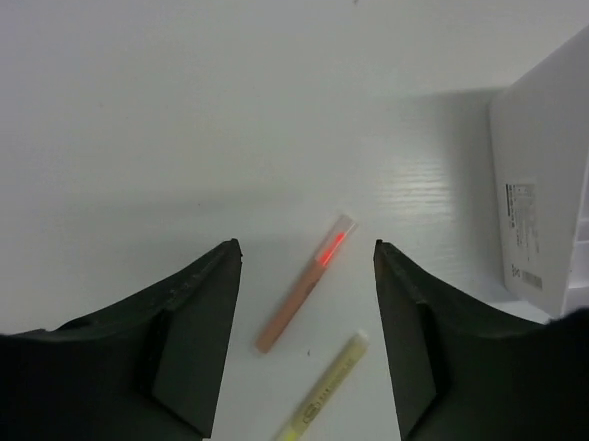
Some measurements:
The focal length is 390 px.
Question: Along the direction of approach, how far does the thin orange pen @ 343,228 lie ahead of the tips, in centimeters? Answer in JSON.
Answer: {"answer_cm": 8.4}

Question: Along the direction of approach, how far does the yellow pen @ 352,353 lie ahead of the tips, in centimeters? Answer in JSON.
Answer: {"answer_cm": 1.5}

Question: Where is the thin orange pen @ 343,228 left-right relative to the gripper fingers, and how far, in centimeters? Answer in JSON. Positive means left.
Answer: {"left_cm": -2.2}

Question: What lateral correction lines the TCP up with the yellow pen @ 352,353, in centimeters? Answer in JSON. Positive means left.
Answer: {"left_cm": -2.7}

